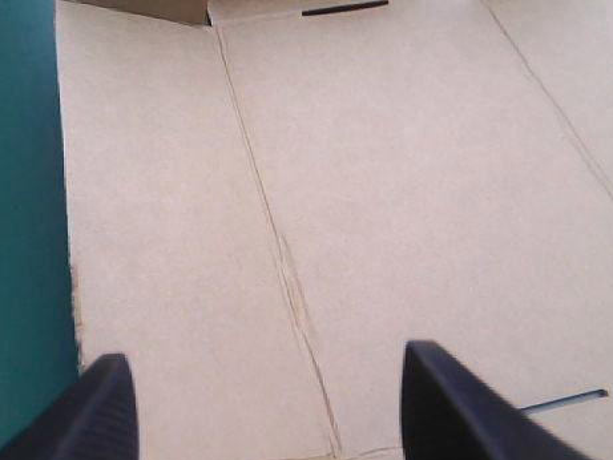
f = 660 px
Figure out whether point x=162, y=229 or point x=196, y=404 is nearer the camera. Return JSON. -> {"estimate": "point x=196, y=404"}
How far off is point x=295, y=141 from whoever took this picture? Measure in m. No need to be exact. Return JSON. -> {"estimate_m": 0.36}
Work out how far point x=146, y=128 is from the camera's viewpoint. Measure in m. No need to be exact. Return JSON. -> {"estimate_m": 0.35}
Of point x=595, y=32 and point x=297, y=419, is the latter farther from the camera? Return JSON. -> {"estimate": false}
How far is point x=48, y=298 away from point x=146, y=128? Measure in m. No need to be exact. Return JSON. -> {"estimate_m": 0.11}
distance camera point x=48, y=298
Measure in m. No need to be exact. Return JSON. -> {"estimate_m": 0.29}
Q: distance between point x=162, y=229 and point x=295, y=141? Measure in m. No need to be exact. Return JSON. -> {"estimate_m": 0.09}
